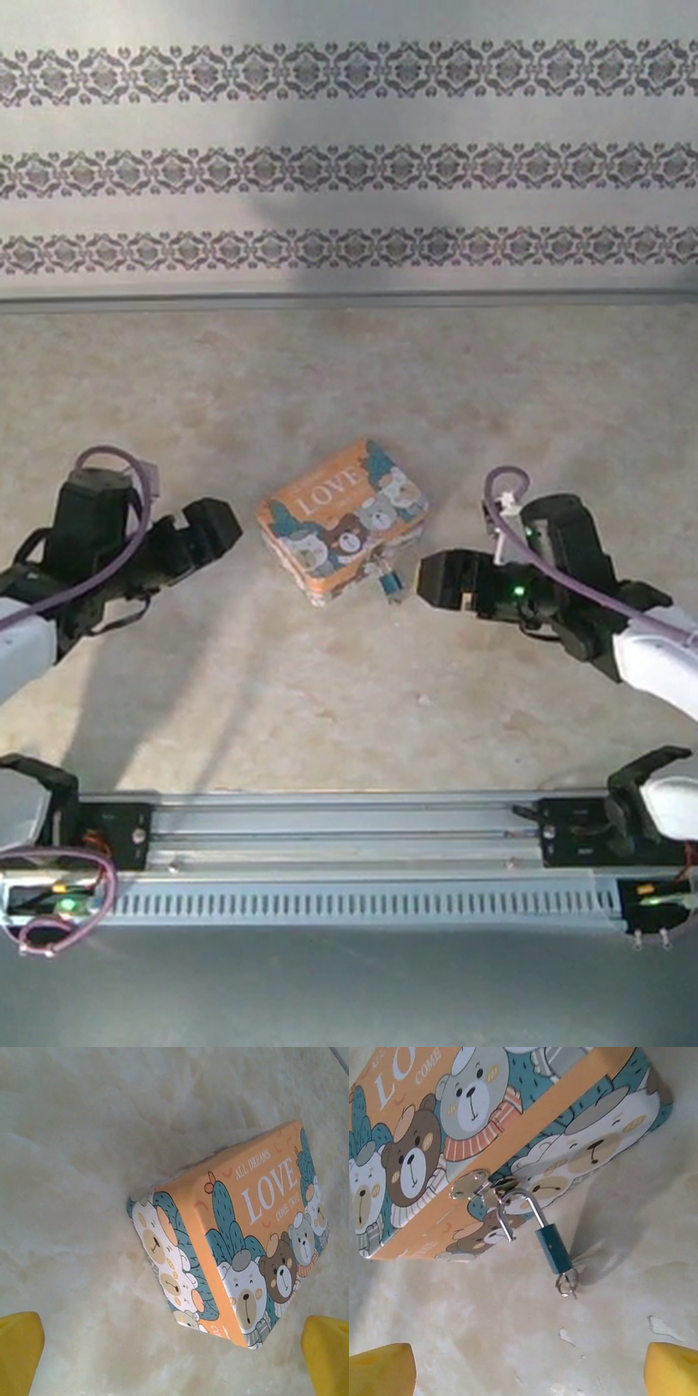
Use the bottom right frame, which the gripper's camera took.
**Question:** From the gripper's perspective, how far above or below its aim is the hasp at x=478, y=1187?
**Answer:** Up 24 millimeters

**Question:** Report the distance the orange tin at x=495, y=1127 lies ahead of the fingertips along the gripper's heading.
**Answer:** About 66 millimeters

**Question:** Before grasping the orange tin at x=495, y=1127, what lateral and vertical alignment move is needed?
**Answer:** Left 13 millimeters and up 53 millimeters

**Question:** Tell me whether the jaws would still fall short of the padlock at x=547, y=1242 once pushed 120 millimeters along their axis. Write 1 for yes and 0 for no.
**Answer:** 0

